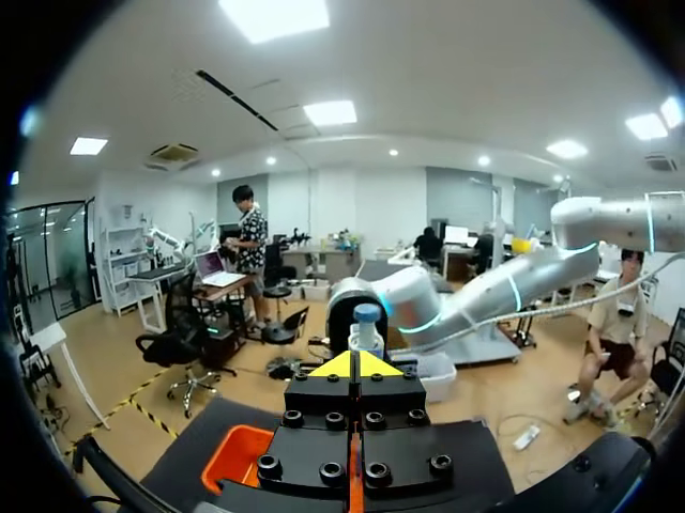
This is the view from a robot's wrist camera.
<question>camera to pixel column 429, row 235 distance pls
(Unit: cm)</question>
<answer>412</answer>
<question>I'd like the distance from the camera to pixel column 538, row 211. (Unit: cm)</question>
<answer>430</answer>
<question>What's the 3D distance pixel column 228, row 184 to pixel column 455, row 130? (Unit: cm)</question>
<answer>545</answer>
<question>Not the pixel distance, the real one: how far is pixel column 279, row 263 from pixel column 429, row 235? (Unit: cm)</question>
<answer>290</answer>
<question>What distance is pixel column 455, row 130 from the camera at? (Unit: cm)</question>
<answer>270</answer>
